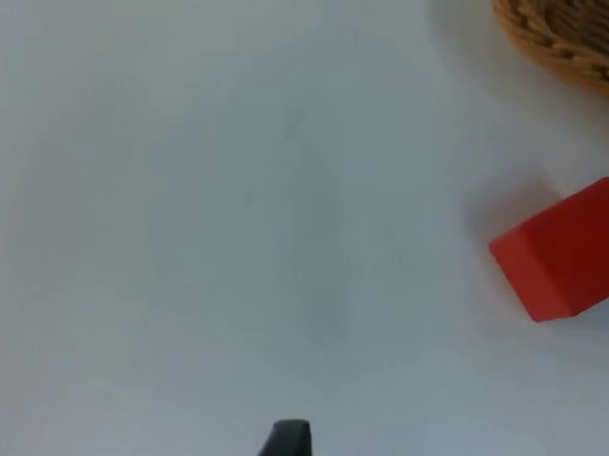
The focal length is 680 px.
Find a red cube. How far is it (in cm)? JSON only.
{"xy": [575, 250], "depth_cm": 30.6}
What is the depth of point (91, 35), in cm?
36.1
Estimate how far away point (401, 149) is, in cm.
36.0
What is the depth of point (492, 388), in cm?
34.3
